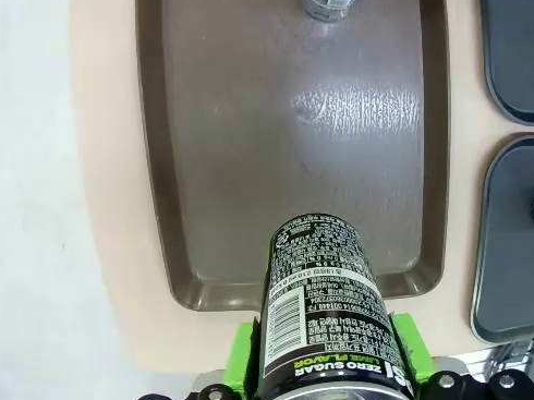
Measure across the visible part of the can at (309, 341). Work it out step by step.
Physical span ≈ 4.4 cm
Edge pixels: (261, 341), (396, 341)
Apparent span = 396 − 261 = 135 px
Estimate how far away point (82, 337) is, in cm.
137.7
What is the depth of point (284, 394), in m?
0.10
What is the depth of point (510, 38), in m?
0.35
